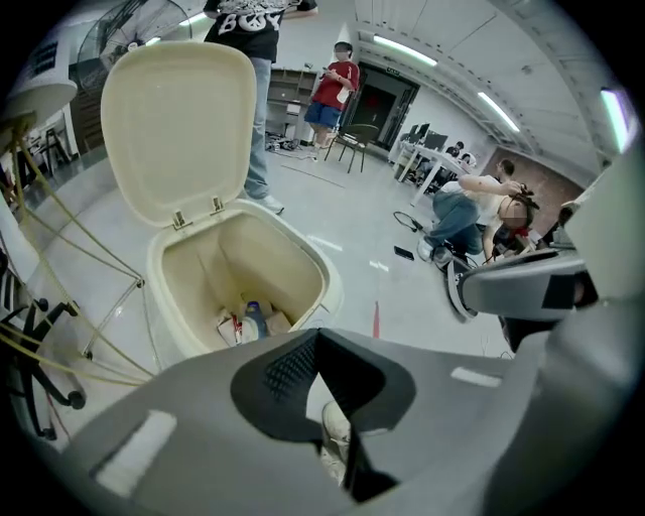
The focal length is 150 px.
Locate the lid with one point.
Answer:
[181,121]

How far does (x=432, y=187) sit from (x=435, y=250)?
2854 mm

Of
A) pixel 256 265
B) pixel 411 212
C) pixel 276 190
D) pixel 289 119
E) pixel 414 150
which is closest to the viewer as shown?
pixel 256 265

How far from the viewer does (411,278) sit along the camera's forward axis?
0.857 m

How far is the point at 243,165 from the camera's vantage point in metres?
0.223

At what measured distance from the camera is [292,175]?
1.357 metres

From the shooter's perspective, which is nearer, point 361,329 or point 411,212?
point 361,329

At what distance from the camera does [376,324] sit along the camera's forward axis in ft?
1.976

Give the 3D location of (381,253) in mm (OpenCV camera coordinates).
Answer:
(400, -15, 930)

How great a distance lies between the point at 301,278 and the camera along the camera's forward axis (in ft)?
0.840

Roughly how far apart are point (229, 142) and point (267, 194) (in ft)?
2.386

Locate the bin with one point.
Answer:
[227, 101]

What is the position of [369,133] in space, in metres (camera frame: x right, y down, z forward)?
(0.655, -1.590, 1.602)

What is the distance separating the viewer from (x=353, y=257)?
0.834 metres

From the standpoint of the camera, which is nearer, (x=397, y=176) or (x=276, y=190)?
(x=276, y=190)

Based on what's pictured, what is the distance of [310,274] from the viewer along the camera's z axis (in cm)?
23.5

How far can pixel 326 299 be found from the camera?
0.176m

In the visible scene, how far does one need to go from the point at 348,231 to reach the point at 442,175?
3.115m

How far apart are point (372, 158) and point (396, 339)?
4438 millimetres
